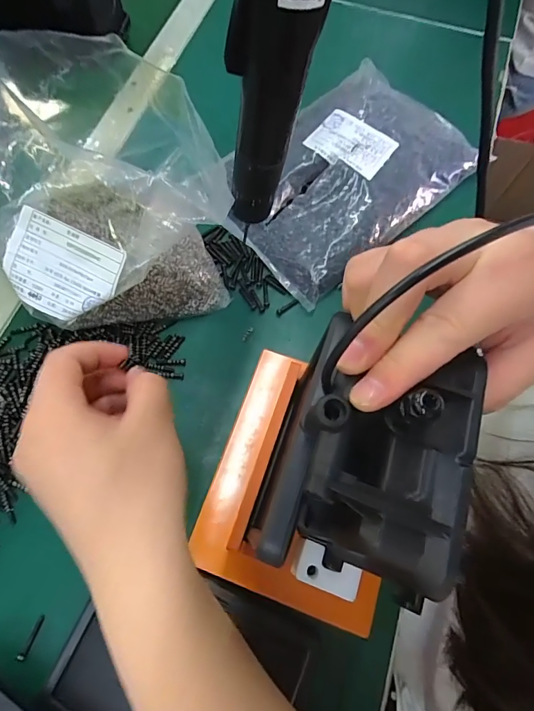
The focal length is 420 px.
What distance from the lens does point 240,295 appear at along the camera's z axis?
40.1cm

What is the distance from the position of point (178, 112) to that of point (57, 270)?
0.548ft

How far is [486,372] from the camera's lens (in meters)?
0.176

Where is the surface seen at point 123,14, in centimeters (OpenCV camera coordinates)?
(-19.4, -45.9, 53.9)

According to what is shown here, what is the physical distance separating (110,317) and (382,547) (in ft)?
0.920

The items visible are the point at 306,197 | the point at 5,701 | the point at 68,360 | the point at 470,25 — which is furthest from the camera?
the point at 470,25

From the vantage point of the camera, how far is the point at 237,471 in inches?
12.75

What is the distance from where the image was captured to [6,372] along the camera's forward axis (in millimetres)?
354

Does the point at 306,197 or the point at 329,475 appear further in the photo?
the point at 306,197

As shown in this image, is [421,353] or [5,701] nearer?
[421,353]

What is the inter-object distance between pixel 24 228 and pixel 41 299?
5.4 centimetres

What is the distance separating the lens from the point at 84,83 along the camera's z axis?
1.044 feet

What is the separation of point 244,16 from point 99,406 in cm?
21.8

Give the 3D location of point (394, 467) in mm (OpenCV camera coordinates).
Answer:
(48, 43, 164)

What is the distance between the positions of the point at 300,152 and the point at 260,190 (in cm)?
17.4

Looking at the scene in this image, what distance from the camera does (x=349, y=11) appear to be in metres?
0.577

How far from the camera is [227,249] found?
16.35 inches

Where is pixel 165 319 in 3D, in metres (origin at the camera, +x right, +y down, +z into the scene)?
(-0.095, -0.034, 0.380)

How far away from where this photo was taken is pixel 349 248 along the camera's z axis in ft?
1.324

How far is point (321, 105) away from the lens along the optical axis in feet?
1.491

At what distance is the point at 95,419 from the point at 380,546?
0.129 meters

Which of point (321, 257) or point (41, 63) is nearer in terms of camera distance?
point (41, 63)

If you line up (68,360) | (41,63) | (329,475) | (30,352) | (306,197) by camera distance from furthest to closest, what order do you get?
(306,197), (30,352), (41,63), (68,360), (329,475)
